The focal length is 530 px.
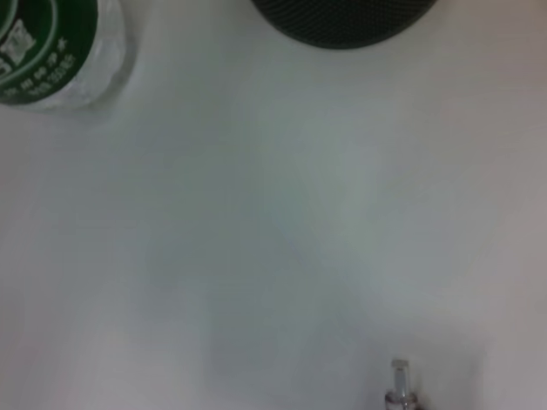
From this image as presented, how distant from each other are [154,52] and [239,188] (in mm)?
62

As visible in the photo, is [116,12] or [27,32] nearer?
[27,32]

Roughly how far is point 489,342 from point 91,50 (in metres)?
0.17

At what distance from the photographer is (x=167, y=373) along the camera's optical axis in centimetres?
20.2

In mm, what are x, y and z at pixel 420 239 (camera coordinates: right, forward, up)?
(51, 184, -12)

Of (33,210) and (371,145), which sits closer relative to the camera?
(371,145)

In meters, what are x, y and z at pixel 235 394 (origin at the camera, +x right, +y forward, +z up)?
(-0.014, 0.197, -0.071)

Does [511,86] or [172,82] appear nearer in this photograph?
[511,86]

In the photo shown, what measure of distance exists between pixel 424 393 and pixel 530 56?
0.12 metres

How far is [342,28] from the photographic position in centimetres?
17.7

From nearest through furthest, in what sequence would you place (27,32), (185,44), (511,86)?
1. (27,32)
2. (511,86)
3. (185,44)

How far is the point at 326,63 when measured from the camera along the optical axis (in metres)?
0.19

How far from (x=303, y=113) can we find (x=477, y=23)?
0.07 m

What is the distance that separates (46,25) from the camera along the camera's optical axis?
15.6 centimetres

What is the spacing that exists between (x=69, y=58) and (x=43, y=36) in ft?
0.04

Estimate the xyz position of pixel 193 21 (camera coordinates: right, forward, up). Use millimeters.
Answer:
(-30, 202, 70)

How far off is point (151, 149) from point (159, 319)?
0.07 meters

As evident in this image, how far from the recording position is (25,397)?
21.5 cm

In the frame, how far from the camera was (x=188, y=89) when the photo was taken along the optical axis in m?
0.20

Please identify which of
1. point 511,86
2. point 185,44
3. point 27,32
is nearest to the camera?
point 27,32

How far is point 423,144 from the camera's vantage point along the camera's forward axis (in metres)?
0.18

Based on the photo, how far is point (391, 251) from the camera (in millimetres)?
186

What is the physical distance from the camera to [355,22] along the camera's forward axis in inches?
6.89
